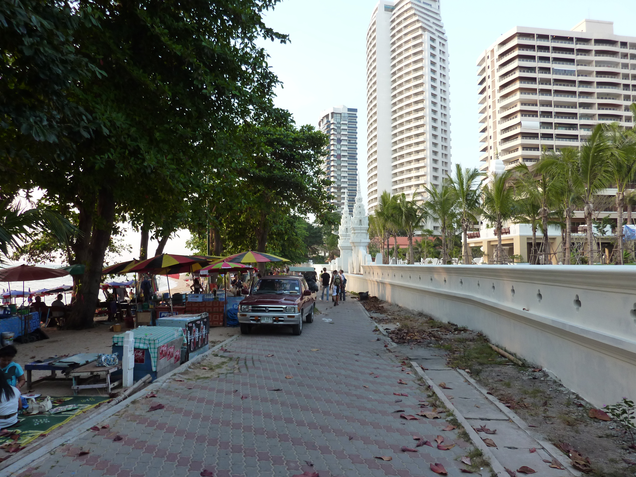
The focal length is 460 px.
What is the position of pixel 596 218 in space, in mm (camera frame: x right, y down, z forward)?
(23741, -1671, 39375)

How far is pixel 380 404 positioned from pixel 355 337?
22.8 ft

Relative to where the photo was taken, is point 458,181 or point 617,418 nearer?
point 617,418

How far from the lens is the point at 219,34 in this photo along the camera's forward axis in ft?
40.0

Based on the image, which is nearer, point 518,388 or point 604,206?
point 518,388

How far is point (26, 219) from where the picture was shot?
8.15 m

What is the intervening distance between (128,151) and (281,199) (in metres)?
16.6

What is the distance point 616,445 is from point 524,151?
8163cm

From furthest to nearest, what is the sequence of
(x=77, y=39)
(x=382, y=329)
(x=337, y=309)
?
(x=337, y=309) > (x=382, y=329) > (x=77, y=39)

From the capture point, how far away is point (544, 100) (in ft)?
260

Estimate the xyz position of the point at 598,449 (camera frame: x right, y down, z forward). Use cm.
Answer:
(293, 220, 482)

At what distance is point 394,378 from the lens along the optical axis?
835 cm

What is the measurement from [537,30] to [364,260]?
6753cm

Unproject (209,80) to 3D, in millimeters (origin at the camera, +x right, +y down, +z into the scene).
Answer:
(-2488, -3641, 10648)

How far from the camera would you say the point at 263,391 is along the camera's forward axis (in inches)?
284

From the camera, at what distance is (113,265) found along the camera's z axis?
1730 cm

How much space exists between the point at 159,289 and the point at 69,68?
47.6 m

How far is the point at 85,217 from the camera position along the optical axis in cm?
1576

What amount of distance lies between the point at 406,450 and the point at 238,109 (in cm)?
1008

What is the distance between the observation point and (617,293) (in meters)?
5.45

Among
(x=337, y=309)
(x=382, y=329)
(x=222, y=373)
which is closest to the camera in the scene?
(x=222, y=373)

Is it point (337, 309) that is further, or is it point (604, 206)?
point (604, 206)

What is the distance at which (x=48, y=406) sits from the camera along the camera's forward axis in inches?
238
